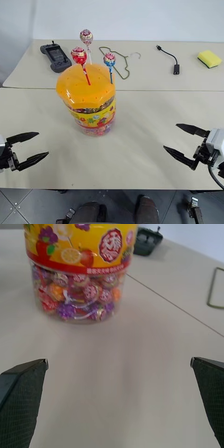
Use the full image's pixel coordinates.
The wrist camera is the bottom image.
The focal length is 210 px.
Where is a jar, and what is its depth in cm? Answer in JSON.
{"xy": [79, 272], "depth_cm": 22.9}
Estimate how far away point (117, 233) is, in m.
0.213
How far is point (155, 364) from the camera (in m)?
0.236
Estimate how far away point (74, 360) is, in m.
0.223
